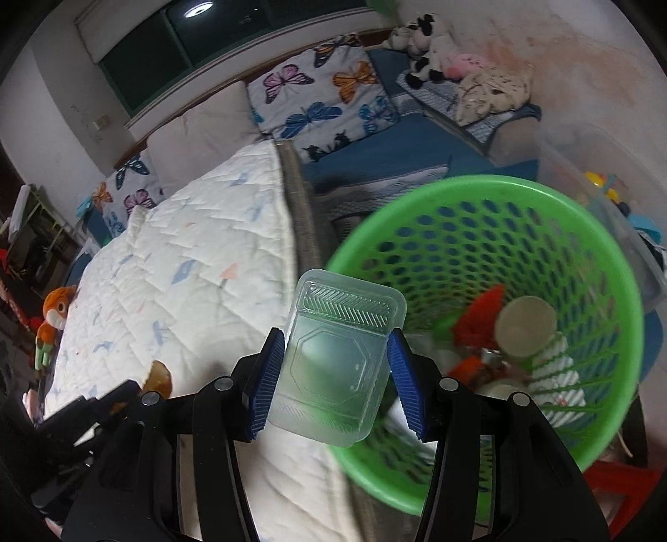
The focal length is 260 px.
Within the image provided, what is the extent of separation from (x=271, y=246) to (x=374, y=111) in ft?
3.180

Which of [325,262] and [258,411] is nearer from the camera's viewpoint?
[258,411]

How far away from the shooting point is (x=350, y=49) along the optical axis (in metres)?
0.790

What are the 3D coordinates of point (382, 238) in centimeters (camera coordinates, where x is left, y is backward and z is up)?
(-4.2, -23.1, 2.8)

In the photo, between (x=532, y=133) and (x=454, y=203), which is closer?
(x=454, y=203)

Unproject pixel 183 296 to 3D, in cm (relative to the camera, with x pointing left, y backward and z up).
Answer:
(19.4, -28.7, -3.5)

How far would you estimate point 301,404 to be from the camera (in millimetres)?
119

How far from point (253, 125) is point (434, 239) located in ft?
3.334

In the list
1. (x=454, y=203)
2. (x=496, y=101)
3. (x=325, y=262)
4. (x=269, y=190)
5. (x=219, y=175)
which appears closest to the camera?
(x=454, y=203)

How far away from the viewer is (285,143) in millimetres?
471

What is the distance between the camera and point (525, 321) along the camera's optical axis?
22.3 cm

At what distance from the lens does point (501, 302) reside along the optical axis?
28.3 centimetres

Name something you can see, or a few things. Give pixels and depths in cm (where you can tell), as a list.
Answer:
- green basket (492, 317): 28.9 cm
- clear plastic tray (338, 367)

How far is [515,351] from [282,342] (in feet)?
0.796

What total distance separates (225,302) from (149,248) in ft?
0.969

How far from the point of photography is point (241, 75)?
1317 millimetres

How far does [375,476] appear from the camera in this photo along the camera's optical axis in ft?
0.390

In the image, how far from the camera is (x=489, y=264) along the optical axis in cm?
27.1
